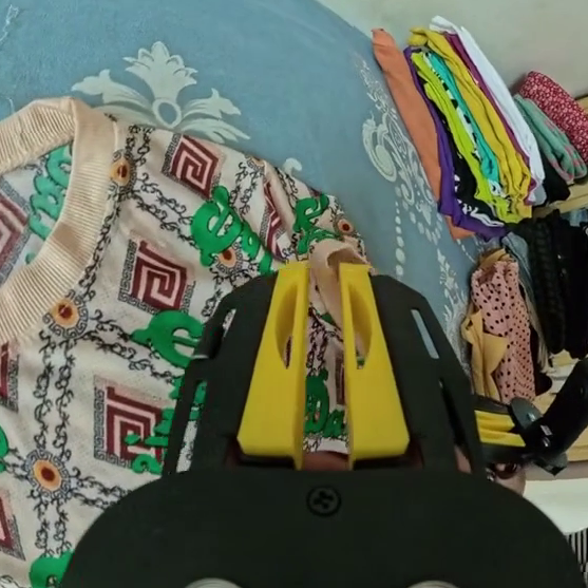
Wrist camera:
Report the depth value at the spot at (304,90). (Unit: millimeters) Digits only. 293
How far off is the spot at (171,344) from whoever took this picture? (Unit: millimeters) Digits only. 165
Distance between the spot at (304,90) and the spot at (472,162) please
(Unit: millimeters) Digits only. 323
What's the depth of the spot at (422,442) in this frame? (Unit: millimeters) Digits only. 61
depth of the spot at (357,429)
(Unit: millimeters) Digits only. 66
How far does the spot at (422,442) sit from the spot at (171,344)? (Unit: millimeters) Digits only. 145
